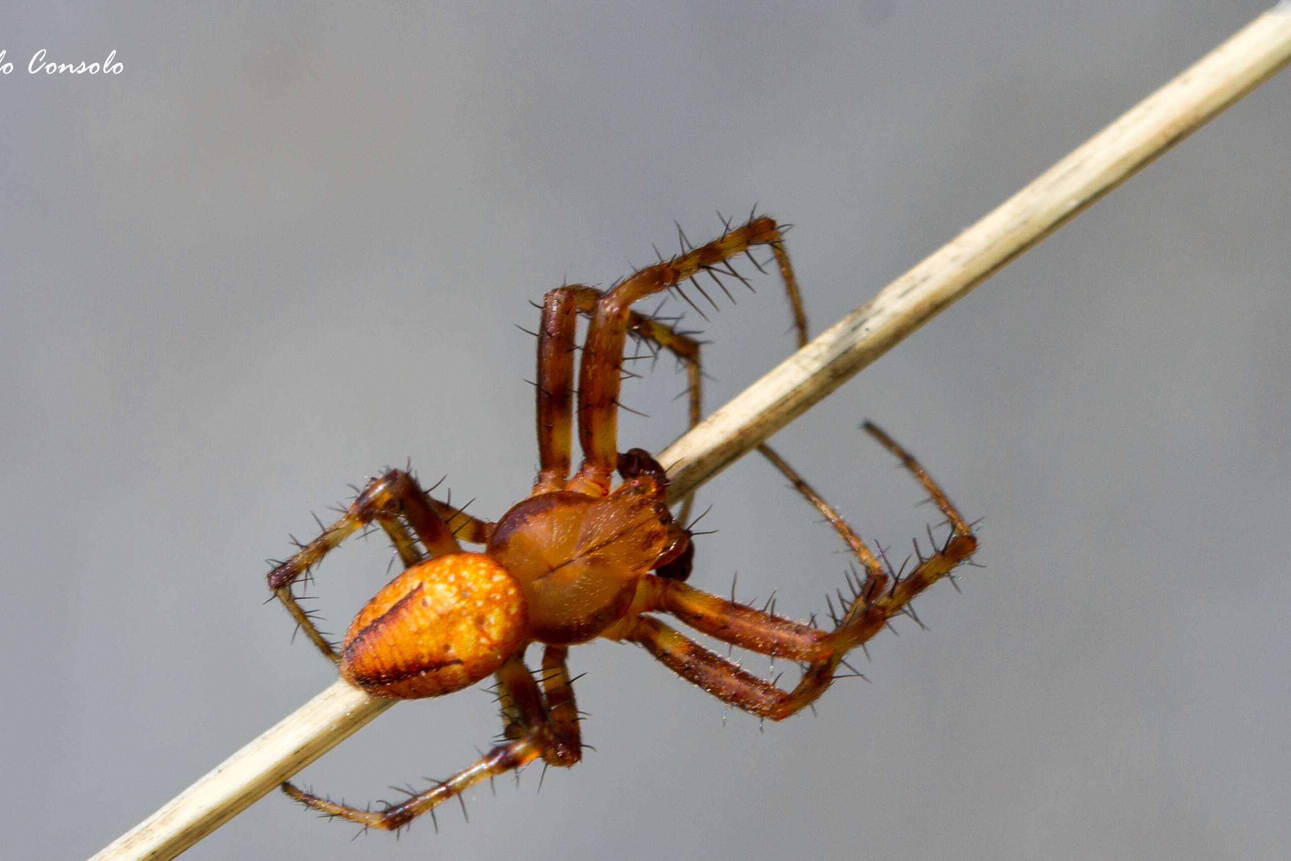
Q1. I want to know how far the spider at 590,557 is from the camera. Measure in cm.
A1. 3.4 centimetres

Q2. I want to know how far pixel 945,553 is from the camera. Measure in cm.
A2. 3.4 centimetres

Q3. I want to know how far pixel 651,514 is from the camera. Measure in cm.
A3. 3.4 centimetres

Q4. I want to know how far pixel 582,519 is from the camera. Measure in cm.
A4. 3.5 centimetres

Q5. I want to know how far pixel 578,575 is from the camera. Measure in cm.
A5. 3.4 centimetres

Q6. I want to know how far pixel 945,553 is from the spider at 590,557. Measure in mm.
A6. 7 millimetres

